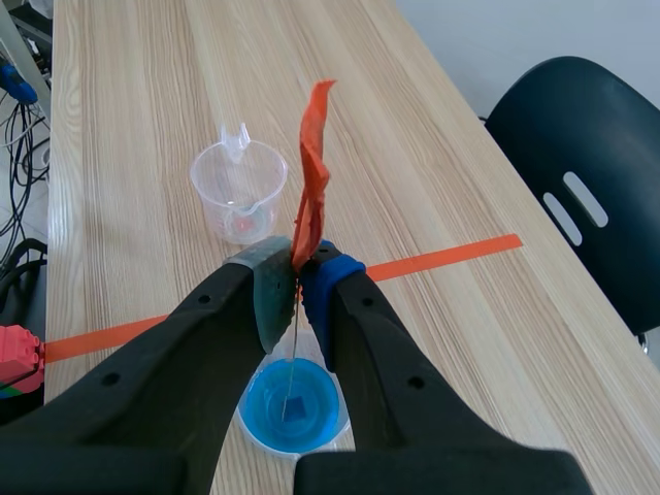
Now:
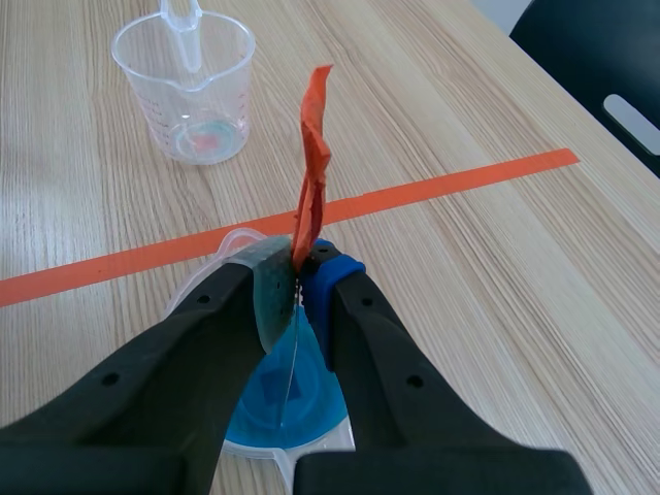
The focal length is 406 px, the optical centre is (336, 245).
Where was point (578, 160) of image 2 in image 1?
[521, 244]
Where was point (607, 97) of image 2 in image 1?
[566, 173]
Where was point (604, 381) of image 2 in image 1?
[509, 416]
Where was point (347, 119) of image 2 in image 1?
[349, 204]
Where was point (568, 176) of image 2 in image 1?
[512, 259]
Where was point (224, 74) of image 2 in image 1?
[266, 200]
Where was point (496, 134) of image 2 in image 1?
[462, 220]
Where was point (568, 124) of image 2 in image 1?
[520, 211]
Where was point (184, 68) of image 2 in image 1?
[234, 174]
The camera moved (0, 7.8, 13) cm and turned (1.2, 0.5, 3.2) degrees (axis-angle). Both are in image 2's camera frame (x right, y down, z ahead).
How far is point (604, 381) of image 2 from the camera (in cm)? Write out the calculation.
Match in image 1: (509, 416)
Lens distortion: small
Without the rotation = (509, 416) rotated by (-1.2, -0.5, -3.2) degrees = (516, 416)
Shift in x = 516 − 604 = -88 px
Pixels from centre = 516 − 336 = 180 px
Depth = (focal length × move right − pixels from centre × move ahead) ÷ shift = (406 × 0 − 180 × 13) ÷ (-88) = (0 − 2340) ÷ (-88) = -2340 ÷ (-88) = 26.6 cm
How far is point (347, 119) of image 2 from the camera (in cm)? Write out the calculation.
Match in image 1: (349, 204)
Lens distortion: small
Without the rotation = (349, 204) rotated by (-1.2, -0.5, -3.2) degrees = (343, 212)
Shift in y = 212 − 119 = 93 px
Pixels from centre = 212 − 245 = -33 px
Depth = (focal length × move down − pixels from centre × move ahead) ÷ shift = (406 × 7.8 − (-33) × 13) ÷ 93 = (3166.8 − (-429)) ÷ 93 = 3595.8 ÷ 93 = 38.7 cm
